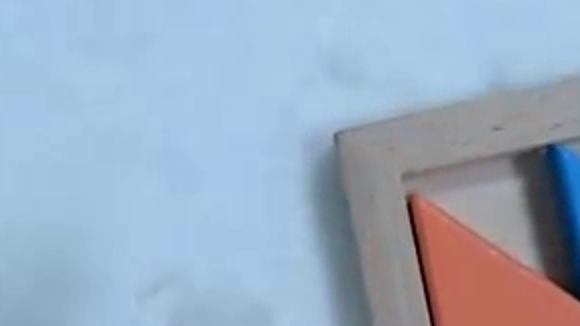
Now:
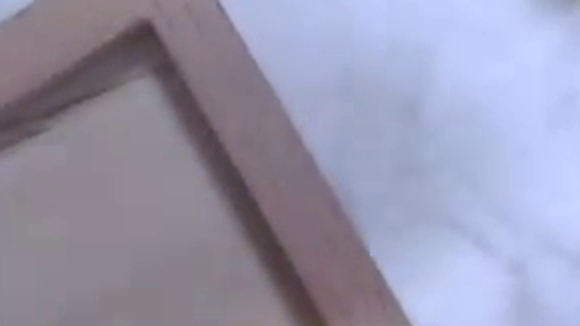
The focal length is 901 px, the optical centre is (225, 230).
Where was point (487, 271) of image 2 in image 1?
out of view
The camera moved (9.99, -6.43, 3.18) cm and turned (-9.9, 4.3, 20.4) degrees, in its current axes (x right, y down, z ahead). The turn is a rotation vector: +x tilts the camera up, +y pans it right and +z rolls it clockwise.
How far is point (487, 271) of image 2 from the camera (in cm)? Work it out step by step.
Same point in image 1: out of view, so can't triangulate
Depth: about 13.2 cm
